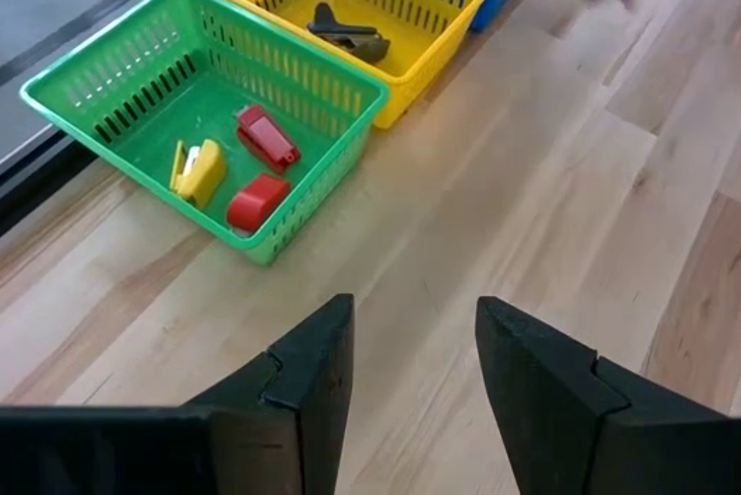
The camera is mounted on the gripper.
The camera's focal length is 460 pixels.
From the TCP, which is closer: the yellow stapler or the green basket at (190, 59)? yellow stapler
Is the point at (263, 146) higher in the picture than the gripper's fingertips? yes
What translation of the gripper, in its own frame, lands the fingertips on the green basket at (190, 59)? left: 13.0 cm, up: 6.8 cm, forward: 21.6 cm
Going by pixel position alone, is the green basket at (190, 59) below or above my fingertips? above
